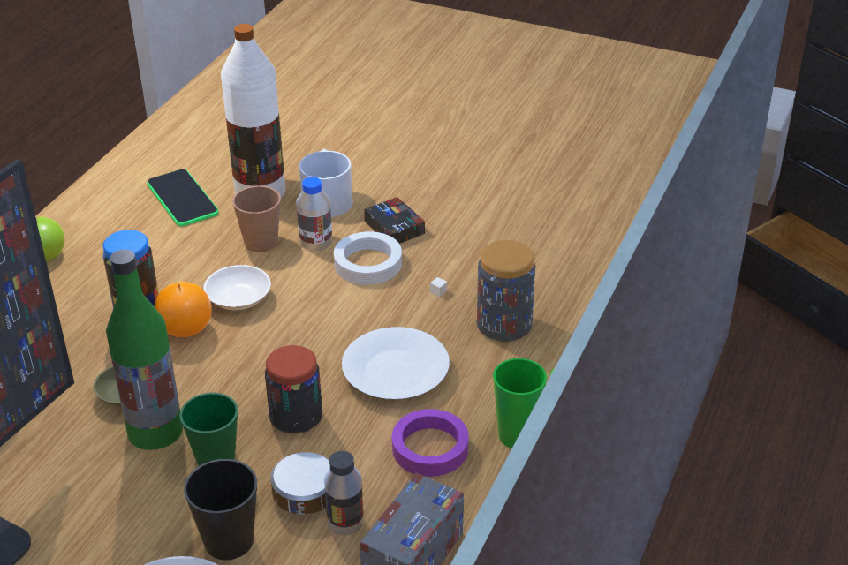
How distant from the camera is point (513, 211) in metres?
2.202

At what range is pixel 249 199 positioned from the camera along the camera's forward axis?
2.119 meters

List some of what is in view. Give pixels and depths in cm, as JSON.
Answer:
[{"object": "cup", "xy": [208, 419], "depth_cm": 175.5}]

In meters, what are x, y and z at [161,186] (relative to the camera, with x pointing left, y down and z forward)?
(0.454, -0.166, 2.252)

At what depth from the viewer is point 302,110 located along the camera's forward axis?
2.464 m

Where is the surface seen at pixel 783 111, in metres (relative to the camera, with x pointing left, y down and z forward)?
(-0.922, -0.438, 3.340)

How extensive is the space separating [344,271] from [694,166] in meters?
0.562

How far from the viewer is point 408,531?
1556 millimetres

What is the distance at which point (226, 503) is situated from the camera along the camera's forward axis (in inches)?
64.87

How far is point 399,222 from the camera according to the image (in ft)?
7.002

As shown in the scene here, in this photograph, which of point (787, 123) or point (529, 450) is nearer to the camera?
point (529, 450)

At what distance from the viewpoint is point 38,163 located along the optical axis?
3.602 meters

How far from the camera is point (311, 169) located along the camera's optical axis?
7.277 ft

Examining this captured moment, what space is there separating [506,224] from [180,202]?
55.4 centimetres

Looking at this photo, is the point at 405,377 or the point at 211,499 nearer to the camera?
the point at 211,499

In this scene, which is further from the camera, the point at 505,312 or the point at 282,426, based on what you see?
the point at 505,312

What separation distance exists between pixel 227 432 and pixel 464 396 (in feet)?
1.145

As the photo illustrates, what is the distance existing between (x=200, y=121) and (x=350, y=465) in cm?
104.8
